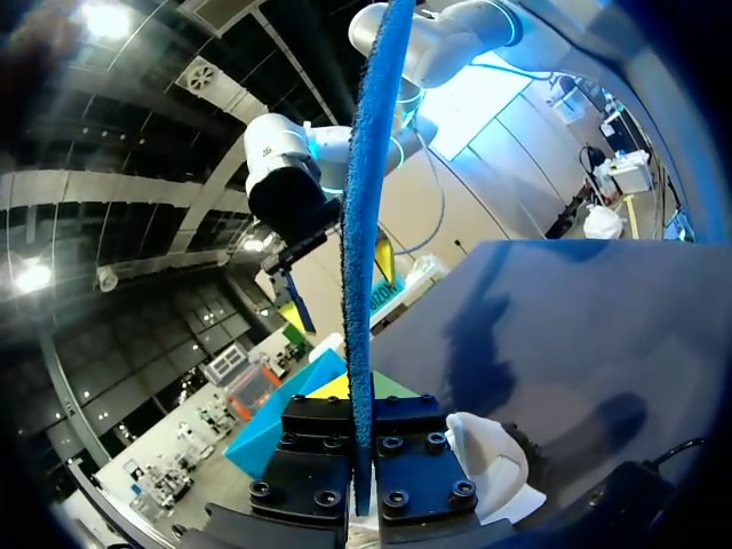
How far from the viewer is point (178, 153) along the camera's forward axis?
439.1cm

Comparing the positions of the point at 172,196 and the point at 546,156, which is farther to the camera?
the point at 172,196

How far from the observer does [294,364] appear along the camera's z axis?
7805mm

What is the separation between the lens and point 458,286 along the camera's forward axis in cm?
73.2

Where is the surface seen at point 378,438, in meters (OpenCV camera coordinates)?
(0.005, 0.052, 0.068)

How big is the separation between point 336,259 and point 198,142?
6333 mm

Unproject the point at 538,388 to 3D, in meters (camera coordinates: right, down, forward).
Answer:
(0.203, 0.126, 0.207)

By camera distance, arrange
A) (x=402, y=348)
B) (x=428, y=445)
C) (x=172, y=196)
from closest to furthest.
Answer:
(x=428, y=445) < (x=402, y=348) < (x=172, y=196)

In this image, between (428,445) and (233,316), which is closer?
(428,445)

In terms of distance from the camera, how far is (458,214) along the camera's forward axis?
6.355ft

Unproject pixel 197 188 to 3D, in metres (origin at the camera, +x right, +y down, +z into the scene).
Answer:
(-4.647, -2.568, 5.217)

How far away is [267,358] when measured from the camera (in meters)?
7.501

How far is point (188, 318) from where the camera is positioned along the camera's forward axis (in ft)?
21.340

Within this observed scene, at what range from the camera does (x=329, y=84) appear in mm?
5247

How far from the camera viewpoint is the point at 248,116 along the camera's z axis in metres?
4.937

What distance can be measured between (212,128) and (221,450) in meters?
8.625

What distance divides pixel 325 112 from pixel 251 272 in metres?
6.325

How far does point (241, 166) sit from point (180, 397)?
7.418 m

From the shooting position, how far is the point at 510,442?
0.383 feet

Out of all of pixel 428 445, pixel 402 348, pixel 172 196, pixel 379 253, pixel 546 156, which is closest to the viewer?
pixel 428 445

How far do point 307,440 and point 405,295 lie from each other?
1.657 meters

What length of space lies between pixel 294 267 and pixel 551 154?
9.857 ft

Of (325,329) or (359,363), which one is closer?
(359,363)
